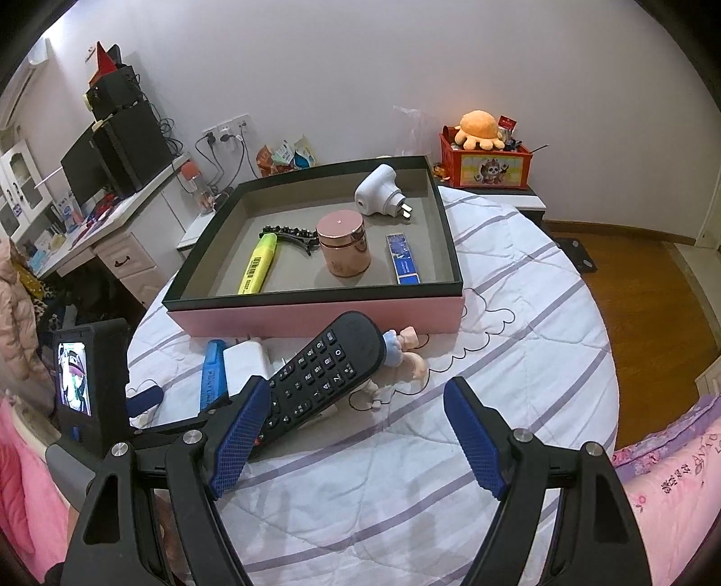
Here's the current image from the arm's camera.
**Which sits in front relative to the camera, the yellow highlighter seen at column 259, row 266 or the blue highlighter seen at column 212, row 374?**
blue highlighter

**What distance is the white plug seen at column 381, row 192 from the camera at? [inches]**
12.1

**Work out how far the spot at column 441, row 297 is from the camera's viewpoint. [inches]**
7.6

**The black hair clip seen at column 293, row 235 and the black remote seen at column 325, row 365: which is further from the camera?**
black hair clip

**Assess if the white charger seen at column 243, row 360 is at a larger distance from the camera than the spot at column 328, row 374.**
Yes

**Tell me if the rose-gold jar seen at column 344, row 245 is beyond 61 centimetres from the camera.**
No

